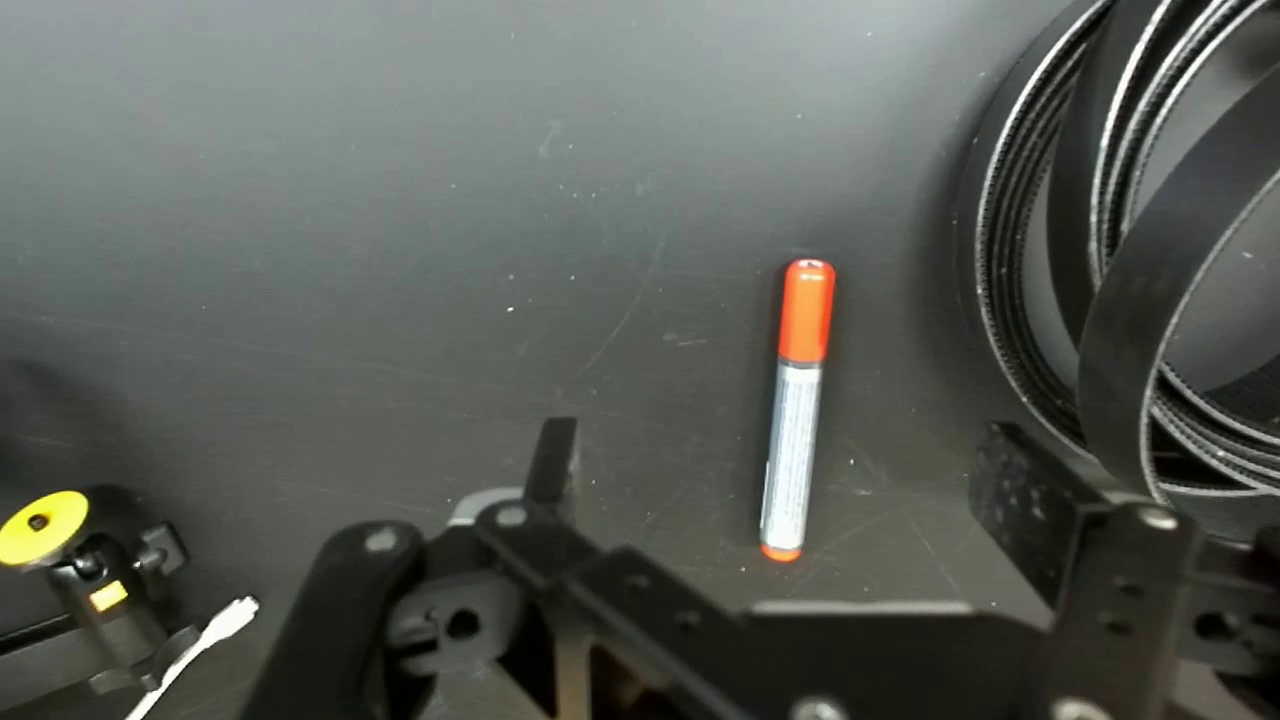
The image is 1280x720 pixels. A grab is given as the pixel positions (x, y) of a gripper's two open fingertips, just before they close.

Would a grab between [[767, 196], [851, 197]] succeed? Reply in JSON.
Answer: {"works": false, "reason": "misses"}

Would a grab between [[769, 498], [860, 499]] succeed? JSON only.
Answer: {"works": false, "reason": "finger_hits_object"}

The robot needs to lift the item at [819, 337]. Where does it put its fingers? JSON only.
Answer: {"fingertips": [[743, 411], [838, 413]]}

